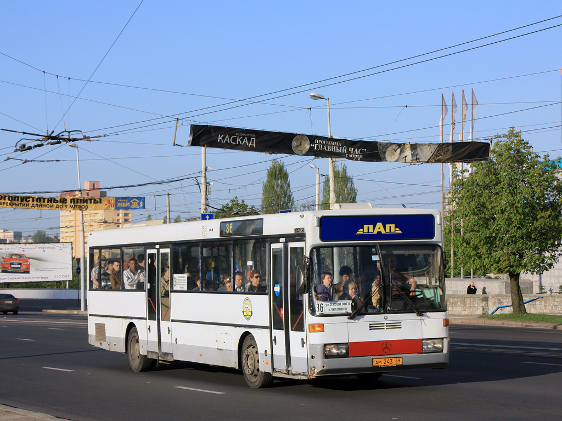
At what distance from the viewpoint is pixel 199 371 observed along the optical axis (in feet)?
47.2

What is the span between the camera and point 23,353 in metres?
19.2

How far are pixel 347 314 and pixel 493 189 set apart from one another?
67.0 ft

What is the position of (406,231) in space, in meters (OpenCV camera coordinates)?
(1.87, 0.31, 10.70)

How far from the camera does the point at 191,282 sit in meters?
13.1

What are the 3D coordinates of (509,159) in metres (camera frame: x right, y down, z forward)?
(9.10, -2.05, 28.75)

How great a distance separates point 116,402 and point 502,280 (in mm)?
35657

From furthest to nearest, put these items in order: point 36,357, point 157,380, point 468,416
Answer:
1. point 36,357
2. point 157,380
3. point 468,416

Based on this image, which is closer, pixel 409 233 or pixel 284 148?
pixel 409 233

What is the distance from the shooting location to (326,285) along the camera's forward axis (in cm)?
1020

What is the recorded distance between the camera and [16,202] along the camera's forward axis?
148ft

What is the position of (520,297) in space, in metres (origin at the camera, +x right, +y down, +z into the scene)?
(10.01, 3.64, 30.17)

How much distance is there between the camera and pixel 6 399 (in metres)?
11.2

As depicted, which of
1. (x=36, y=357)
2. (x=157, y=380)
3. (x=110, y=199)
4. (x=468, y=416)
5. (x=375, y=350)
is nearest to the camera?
(x=468, y=416)

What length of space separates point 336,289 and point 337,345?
77cm

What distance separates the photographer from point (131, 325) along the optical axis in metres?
14.9

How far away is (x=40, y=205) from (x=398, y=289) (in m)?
39.4

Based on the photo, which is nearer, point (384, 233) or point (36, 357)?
point (384, 233)

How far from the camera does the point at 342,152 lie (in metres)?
26.3

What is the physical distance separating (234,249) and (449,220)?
19384 millimetres

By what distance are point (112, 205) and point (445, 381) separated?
131 feet

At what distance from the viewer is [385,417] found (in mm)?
8578

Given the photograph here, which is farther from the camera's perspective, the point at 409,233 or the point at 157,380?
the point at 157,380
